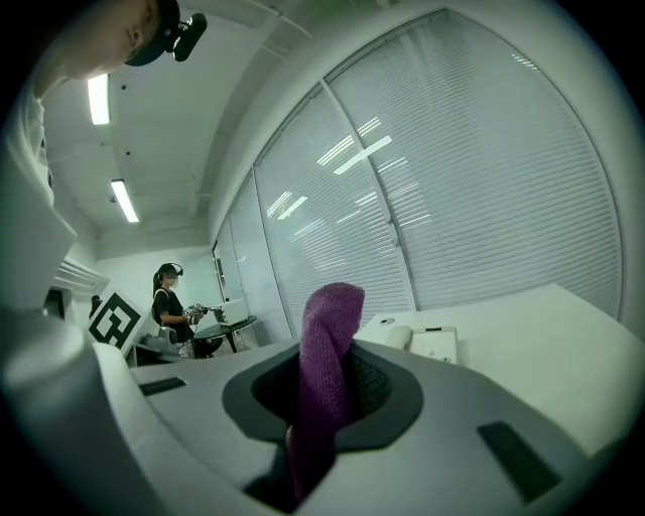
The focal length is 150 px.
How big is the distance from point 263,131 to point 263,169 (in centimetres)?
43.2

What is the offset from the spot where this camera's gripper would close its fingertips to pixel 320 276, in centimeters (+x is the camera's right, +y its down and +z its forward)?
(-0.9, 5.3, 87.9)

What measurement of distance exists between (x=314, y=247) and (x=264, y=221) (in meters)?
0.735

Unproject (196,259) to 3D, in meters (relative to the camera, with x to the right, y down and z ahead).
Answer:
(-3.305, -0.024, 3.277)

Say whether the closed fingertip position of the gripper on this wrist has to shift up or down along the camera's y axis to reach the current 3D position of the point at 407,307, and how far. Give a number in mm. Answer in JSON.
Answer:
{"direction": "down", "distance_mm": 166}

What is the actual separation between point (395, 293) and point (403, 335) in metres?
0.388

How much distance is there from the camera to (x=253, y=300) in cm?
189.0

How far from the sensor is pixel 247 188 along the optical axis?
1627mm

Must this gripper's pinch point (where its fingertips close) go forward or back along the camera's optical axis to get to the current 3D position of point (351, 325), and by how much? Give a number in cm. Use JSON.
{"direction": "back", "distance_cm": 1.8}

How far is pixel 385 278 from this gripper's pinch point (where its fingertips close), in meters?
0.664

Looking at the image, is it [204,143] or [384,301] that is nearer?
[384,301]

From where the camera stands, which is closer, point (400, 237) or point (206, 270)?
point (400, 237)

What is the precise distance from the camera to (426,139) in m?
0.471

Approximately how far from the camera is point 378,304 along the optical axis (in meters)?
0.736

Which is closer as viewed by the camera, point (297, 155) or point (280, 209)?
point (297, 155)

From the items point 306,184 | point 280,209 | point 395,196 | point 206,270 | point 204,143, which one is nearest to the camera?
point 395,196

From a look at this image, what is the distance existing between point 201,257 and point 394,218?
4486mm

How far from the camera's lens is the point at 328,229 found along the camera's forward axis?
895mm

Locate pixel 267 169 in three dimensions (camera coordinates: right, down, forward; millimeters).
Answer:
(-538, -873, 1292)

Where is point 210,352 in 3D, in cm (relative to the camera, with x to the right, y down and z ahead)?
(-162.5, 131.8, 168.7)

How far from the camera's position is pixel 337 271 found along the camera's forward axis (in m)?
0.891

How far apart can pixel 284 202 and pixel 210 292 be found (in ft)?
11.991

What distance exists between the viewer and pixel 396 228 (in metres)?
0.631

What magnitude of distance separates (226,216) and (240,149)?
3.697 ft

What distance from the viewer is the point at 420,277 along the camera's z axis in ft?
1.951

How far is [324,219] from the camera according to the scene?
909mm

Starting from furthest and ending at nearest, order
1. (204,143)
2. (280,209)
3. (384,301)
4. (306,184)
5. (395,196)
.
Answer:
(204,143) > (280,209) > (306,184) > (384,301) > (395,196)
